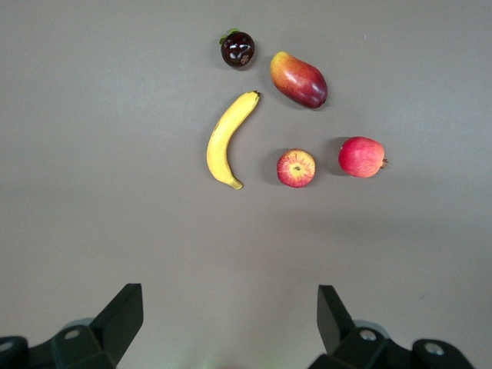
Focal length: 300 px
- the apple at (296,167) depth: 21.1 inches.
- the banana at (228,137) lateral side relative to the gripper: Left.
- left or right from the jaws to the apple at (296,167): Right.
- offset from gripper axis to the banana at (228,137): Left 1.1 inches; up 4.8 inches.
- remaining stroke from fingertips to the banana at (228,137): 16.3 inches.
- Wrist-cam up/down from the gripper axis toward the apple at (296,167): Up.
